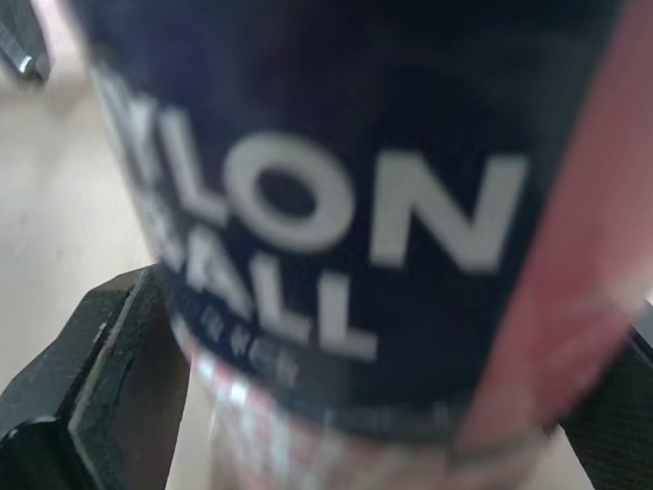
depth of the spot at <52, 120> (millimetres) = 199
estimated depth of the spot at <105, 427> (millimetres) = 55
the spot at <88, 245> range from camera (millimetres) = 138
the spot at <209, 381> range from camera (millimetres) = 64
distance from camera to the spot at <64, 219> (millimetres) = 148
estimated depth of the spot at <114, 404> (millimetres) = 57
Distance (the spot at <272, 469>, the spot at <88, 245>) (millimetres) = 102
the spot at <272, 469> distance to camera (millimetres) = 65
